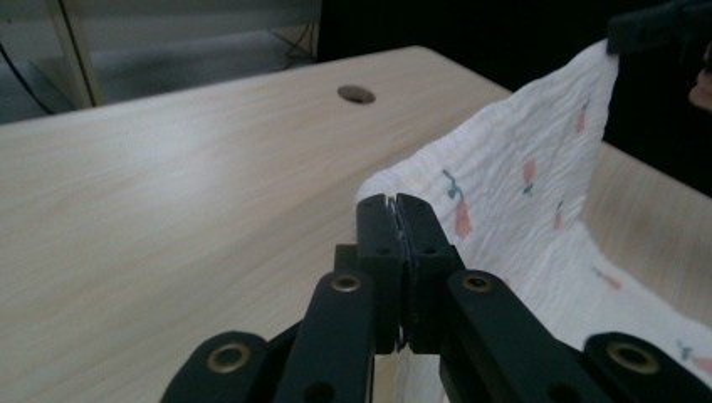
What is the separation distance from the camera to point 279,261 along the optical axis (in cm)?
25.4

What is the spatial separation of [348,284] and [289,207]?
0.228 metres

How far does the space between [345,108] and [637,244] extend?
33.3cm

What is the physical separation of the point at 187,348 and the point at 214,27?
1.497m

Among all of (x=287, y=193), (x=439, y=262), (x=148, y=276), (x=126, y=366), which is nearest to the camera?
(x=439, y=262)

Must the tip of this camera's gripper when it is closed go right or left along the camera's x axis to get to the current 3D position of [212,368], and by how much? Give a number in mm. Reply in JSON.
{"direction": "left", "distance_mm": 31}

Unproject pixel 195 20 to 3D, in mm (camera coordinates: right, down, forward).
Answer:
(-596, -671, 1343)

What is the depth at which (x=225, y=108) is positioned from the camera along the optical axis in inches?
14.82

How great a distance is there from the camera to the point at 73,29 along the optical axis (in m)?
1.092

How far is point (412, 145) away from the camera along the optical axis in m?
0.400

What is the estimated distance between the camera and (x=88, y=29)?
112.9 centimetres

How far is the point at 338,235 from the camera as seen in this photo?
0.282m

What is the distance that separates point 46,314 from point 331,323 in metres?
0.219

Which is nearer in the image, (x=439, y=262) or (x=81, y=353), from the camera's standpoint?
(x=439, y=262)

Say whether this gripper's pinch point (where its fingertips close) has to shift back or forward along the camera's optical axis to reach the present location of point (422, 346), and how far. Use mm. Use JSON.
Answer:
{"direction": "back", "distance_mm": 35}

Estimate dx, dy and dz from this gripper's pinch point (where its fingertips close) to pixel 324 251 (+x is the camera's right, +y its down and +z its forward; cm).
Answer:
(-3.3, 2.9, 15.5)

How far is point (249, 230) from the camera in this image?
0.268 meters

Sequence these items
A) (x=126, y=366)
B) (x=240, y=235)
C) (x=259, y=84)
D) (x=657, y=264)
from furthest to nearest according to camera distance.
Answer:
(x=259, y=84)
(x=657, y=264)
(x=240, y=235)
(x=126, y=366)

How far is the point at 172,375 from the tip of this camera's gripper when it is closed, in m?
0.155

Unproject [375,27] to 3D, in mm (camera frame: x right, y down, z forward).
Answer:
(67, -618, 1288)

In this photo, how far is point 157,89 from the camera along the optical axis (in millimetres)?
1506

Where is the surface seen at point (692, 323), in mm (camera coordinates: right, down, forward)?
(268, 97, 288)

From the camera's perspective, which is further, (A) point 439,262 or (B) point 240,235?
(B) point 240,235

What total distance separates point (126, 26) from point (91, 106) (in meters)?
0.306

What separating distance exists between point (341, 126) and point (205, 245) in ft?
0.668

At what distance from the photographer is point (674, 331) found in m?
0.278

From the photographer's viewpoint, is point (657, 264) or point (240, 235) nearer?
point (240, 235)
